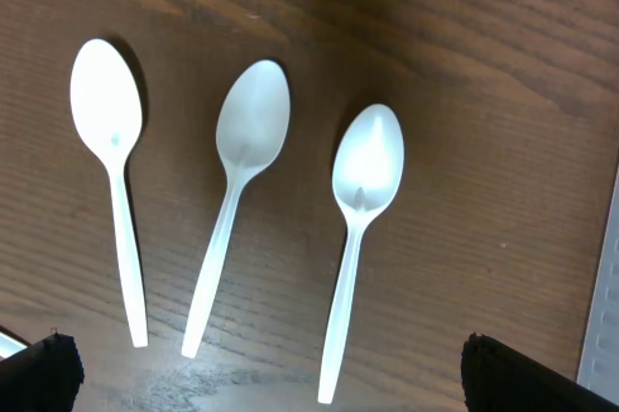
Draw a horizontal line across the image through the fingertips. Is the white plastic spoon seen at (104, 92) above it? yes
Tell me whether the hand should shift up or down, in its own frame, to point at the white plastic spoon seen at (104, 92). up
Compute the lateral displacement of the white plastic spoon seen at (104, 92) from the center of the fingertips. left: 3.4 inches
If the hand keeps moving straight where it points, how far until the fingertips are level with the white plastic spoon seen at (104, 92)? around 6.2 inches
